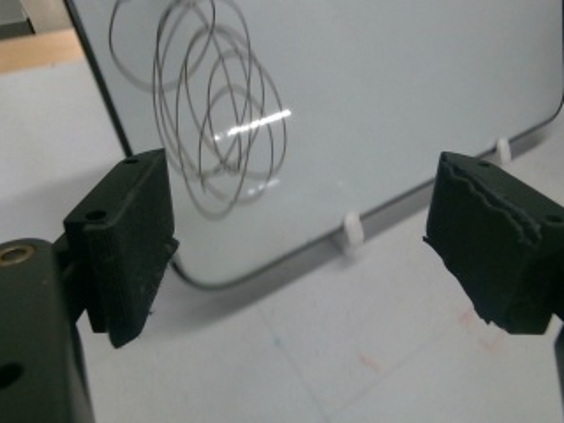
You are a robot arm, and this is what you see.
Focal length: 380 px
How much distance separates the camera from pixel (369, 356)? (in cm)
23.3 cm
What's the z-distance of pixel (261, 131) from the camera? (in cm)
21.8 cm
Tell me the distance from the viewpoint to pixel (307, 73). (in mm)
227 mm
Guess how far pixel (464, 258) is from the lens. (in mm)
96 mm
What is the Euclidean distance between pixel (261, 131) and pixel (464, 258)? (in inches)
5.8 in
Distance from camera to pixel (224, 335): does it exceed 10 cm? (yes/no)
yes
